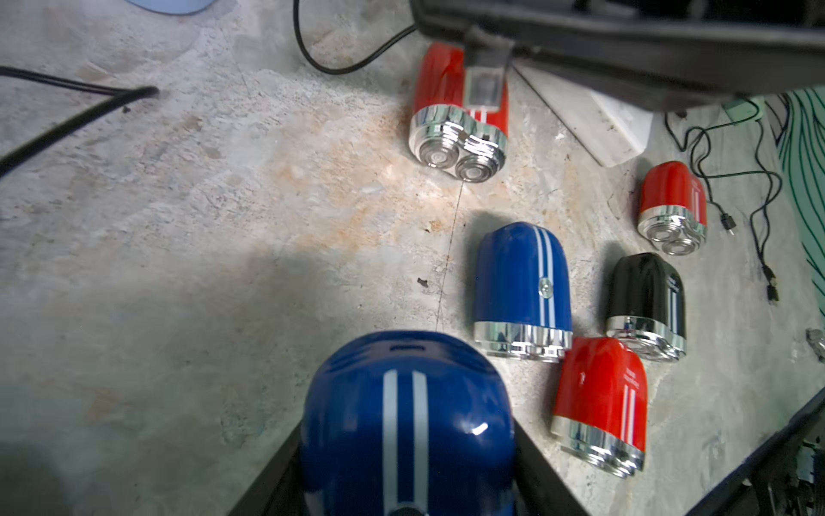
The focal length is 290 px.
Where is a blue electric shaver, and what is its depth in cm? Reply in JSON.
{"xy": [403, 401], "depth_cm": 6.3}
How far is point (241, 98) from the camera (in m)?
0.130
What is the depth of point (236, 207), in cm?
12.3
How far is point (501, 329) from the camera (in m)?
0.140
